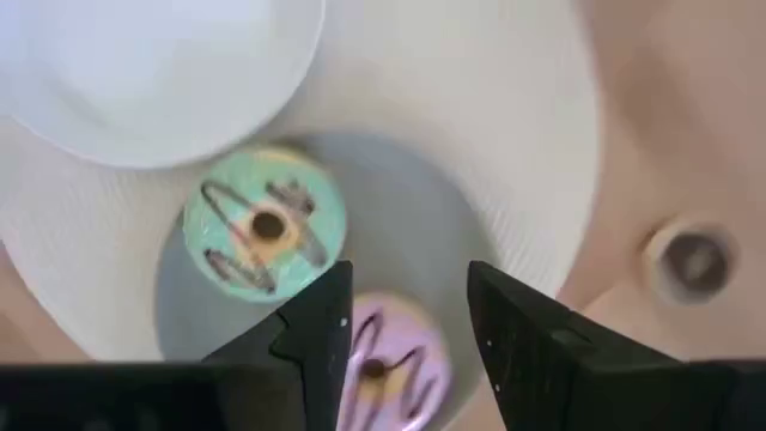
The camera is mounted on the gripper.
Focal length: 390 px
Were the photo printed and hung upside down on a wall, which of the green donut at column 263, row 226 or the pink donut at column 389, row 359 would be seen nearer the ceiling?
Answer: the pink donut
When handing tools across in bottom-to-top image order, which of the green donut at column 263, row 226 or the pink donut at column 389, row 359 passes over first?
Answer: the pink donut
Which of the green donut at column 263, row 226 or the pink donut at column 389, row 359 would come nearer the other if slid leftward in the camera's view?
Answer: the pink donut
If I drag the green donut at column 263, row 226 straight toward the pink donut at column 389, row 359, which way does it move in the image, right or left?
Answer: right
